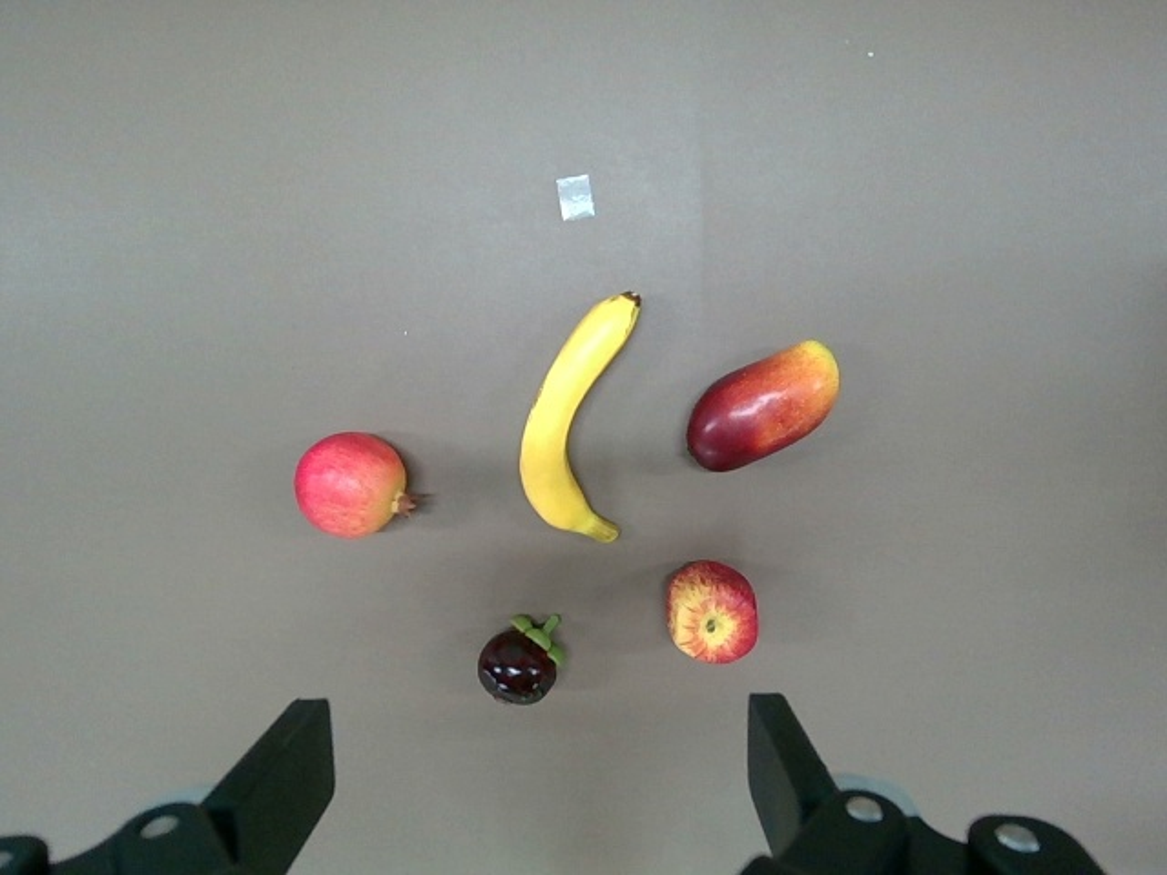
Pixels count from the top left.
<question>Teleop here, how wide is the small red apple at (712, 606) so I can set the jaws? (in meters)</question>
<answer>0.064 meters</answer>
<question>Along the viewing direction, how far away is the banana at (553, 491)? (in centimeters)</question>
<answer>52.7 centimeters</answer>
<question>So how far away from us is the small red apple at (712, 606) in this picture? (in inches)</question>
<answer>20.1 inches</answer>
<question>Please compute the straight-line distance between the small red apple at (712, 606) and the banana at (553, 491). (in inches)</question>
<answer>5.6 inches</answer>
